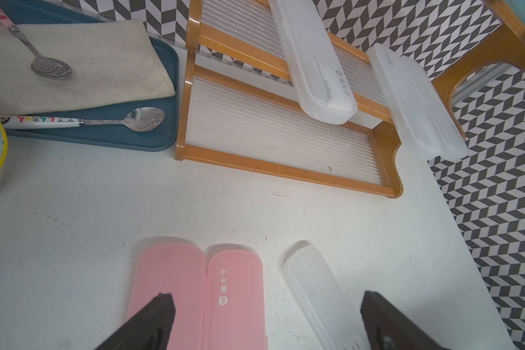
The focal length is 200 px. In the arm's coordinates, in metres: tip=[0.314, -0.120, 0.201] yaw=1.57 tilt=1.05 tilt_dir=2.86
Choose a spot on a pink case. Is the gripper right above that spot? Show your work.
Pink case: at (216, 322)
Spot straight below the gripper: (193, 301)
Error right in the picture ≈ 0.030 m
Error up in the picture ≈ -0.021 m
Picture right, in the arm's axes = (cos(yaw), sin(yaw)) = (cos(1.57), sin(1.57)) = (0.001, 1.000)
Picture up, in the arm's axes = (-sin(yaw), cos(yaw)) = (-1.000, 0.001)
Move = error right * picture right + error up * picture up = 0.030 * (0.001, 1.000) + (-0.021) * (-1.000, 0.001) = (0.021, 0.030) m
Target = tip + move = (0.314, -0.120) + (0.021, 0.030) = (0.335, -0.090) m
Distance to move = sqrt(0.021^2 + 0.030^2) = 0.037 m
Lined up (within 0.02 m)? 0.037 >= 0.02, so no
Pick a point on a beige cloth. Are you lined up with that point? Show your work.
Beige cloth: at (107, 51)
Spot straight below the gripper: (193, 301)
Error right in the picture ≈ -0.179 m
Error up in the picture ≈ 0.315 m
Picture right, in the arm's axes = (cos(yaw), sin(yaw)) = (cos(1.57), sin(1.57)) = (0.001, 1.000)
Picture up, in the arm's axes = (-sin(yaw), cos(yaw)) = (-1.000, 0.001)
Move = error right * picture right + error up * picture up = -0.179 * (0.001, 1.000) + 0.315 * (-1.000, 0.001) = (-0.315, -0.179) m
Target = tip + move = (0.314, -0.120) + (-0.315, -0.179) = (-0.001, -0.299) m
Distance to move = sqrt((-0.315)^2 + (-0.179)^2) = 0.362 m
Lined up (within 0.02 m)? 0.362 >= 0.02, so no
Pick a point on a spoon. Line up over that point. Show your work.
Spoon: at (50, 67)
Spot straight below the gripper: (193, 301)
Error right in the picture ≈ -0.221 m
Error up in the picture ≈ 0.249 m
Picture right, in the arm's axes = (cos(yaw), sin(yaw)) = (cos(1.57), sin(1.57)) = (0.001, 1.000)
Picture up, in the arm's axes = (-sin(yaw), cos(yaw)) = (-1.000, 0.001)
Move = error right * picture right + error up * picture up = -0.221 * (0.001, 1.000) + 0.249 * (-1.000, 0.001) = (-0.249, -0.221) m
Target = tip + move = (0.314, -0.120) + (-0.249, -0.221) = (0.065, -0.341) m
Distance to move = sqrt((-0.249)^2 + (-0.221)^2) = 0.333 m
Lined up before moving (within 0.02 m)? 0.333 >= 0.02, so no
